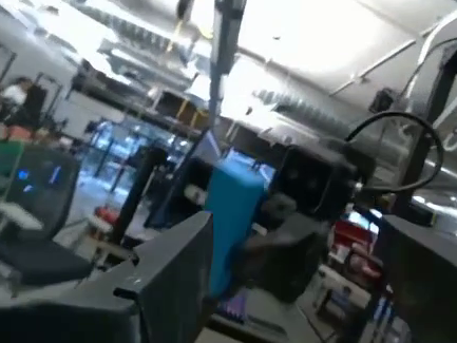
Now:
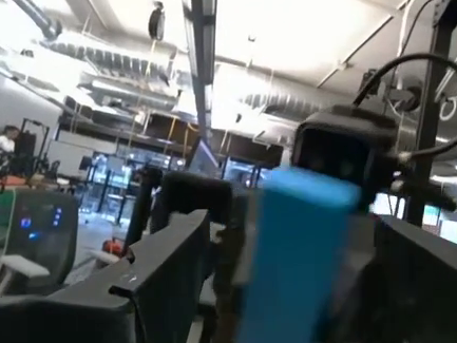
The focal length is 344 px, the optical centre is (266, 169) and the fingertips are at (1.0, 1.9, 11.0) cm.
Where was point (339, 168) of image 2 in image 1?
[307, 181]
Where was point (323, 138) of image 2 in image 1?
[301, 159]
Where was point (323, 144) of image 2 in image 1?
[300, 162]
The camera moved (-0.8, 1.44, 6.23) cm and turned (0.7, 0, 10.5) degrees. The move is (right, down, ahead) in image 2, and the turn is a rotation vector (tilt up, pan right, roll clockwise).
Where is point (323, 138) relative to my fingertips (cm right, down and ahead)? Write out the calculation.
Match in image 1: (301, 159)
Lens distortion: small
With the camera's turn undone = (301, 159) rotated by (-0.7, 0, -10.5) degrees = (299, 157)
Shift in x = 299 − 323 = -24 px
Pixels from centre = 299 − 266 = 33 px
Depth = (focal length × move right − pixels from centre × move ahead) / shift = (344 × (-0.8) − 33 × 6.23) / (-24) = (-275.2 − 205.59) / (-24) = -480.79 / (-24) = 20.0 cm
Right of the camera = (x − centre x) × depth / focal length = (323 − 266) × 20.0 / 344 = 3.3 cm
Down from the camera = (y − centre y) × depth / focal length = (138 − 169) × 20.0 / 344 = -1.8 cm
From the fingertips = (right, down, depth) − fingertips = (3.3, -1.8, 20.0) − (1.0, 1.9, 11.0) = (2.3, -3.7, 9.0) cm
Is that point where the fingertips would close? no
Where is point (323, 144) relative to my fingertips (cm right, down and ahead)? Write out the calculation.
Match in image 1: (300, 162)
Lens distortion: small
With the camera's turn undone = (300, 162) rotated by (-0.7, 0, -10.5) degrees = (299, 160)
Shift in x = 299 − 323 = -24 px
Pixels from centre = 299 − 266 = 33 px
Depth = (focal length × move right − pixels from centre × move ahead) / shift = (344 × (-0.8) − 33 × 6.23) / (-24) = (-275.2 − 205.59) / (-24) = -480.79 / (-24) = 20.0 cm
Right of the camera = (x − centre x) × depth / focal length = (323 − 266) × 20.0 / 344 = 3.3 cm
Down from the camera = (y − centre y) × depth / focal length = (144 − 169) × 20.0 / 344 = -1.5 cm
From the fingertips = (right, down, depth) − fingertips = (3.3, -1.5, 20.0) − (1.0, 1.9, 11.0) = (2.3, -3.4, 9.0) cm
Is that point where the fingertips would close? no
